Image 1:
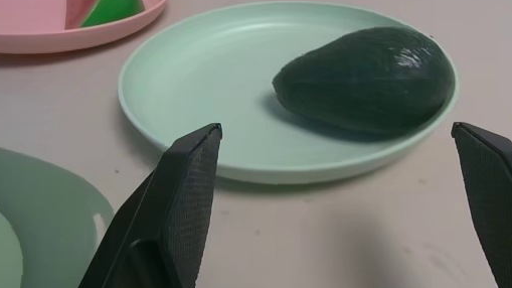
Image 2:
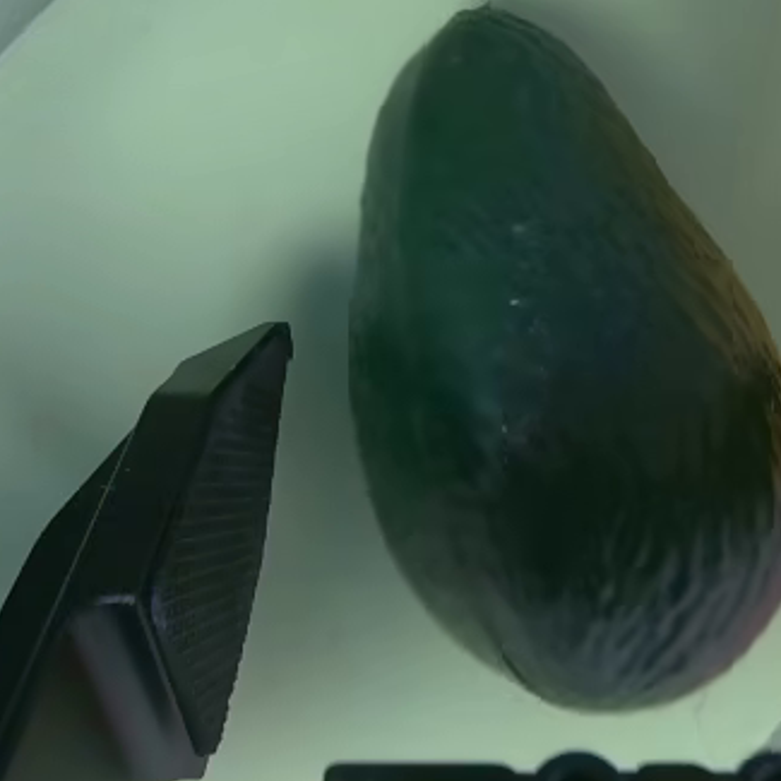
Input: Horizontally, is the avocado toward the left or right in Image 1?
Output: right
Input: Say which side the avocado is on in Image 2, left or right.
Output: right
